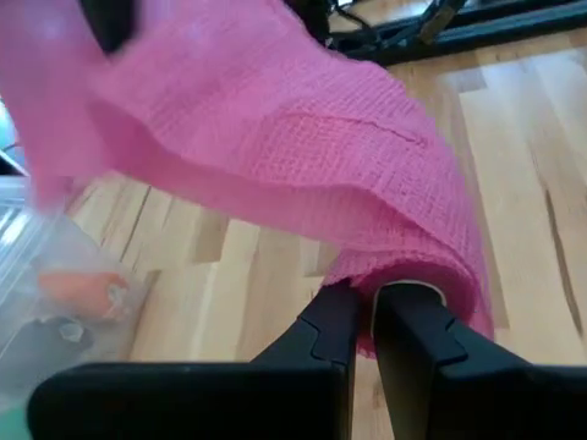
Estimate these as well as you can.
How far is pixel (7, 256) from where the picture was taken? Estimated at 29.2 centimetres.
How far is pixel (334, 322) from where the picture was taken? Estimated at 7.3 centimetres.
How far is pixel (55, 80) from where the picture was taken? Estimated at 18.1 centimetres.
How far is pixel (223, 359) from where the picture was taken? Estimated at 36.1 centimetres.
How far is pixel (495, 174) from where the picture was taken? Estimated at 37.8 centimetres.
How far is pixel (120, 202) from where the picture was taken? Estimated at 54.6 centimetres.
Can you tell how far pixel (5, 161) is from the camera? 163.7 centimetres.
